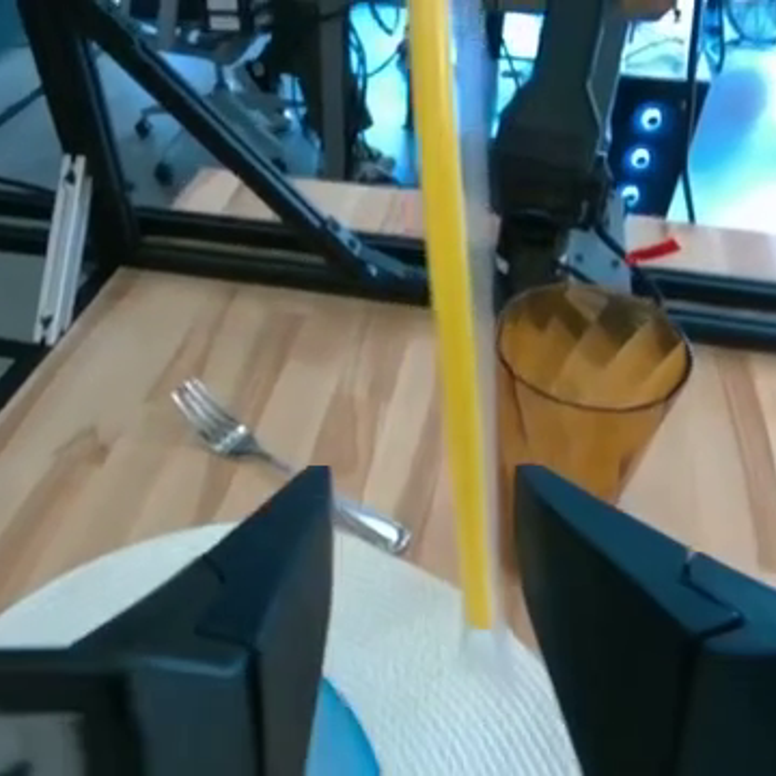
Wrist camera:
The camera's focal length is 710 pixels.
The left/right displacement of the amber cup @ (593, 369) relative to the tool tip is 10.0 cm to the right.
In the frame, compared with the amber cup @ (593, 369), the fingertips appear lower.
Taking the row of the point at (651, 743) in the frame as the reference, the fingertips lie above it.
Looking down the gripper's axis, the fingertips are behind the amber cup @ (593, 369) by 23.6 cm.
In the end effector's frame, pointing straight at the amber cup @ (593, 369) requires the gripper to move down.
